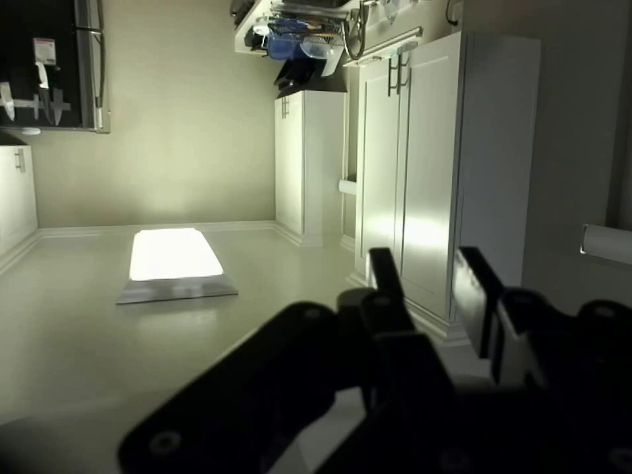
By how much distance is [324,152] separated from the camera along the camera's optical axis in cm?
329.8

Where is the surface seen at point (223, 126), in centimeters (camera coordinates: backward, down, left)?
(-365.9, -82.6, 68.9)

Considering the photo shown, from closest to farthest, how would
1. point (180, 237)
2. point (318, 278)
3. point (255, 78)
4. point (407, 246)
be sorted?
point (407, 246) < point (318, 278) < point (180, 237) < point (255, 78)

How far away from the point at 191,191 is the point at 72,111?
1025mm

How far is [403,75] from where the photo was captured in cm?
195.6

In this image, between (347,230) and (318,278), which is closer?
(318,278)

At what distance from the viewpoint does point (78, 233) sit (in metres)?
3.47

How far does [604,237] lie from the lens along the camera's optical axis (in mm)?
1400

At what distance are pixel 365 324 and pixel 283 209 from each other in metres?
3.60

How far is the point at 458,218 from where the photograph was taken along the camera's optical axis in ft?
5.52

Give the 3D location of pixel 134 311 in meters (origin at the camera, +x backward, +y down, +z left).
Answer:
(-2.045, 0.307, 0.749)

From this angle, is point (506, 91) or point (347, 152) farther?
point (347, 152)

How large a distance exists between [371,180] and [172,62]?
196.6cm

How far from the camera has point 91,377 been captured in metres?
1.49

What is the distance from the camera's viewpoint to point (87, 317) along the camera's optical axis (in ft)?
6.46

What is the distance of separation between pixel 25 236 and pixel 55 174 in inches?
19.51

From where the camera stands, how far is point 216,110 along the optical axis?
3623 millimetres

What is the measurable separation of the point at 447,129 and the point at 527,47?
15.43 inches

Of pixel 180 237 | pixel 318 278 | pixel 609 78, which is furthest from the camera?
pixel 180 237

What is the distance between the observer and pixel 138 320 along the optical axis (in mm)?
1948

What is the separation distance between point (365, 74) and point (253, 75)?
1595 mm

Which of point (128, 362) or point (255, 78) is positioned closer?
point (128, 362)

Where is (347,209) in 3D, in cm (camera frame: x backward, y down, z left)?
(-332.9, -19.4, -22.2)
